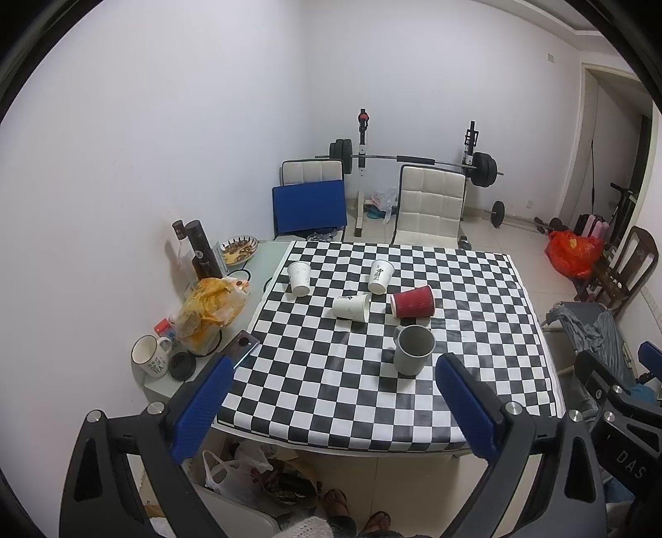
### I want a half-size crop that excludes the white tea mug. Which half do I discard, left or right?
left

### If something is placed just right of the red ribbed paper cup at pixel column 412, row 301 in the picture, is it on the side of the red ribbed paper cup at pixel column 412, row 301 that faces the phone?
no

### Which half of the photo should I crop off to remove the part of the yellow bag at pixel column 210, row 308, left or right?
left

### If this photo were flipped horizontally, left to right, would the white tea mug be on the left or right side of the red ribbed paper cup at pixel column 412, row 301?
right

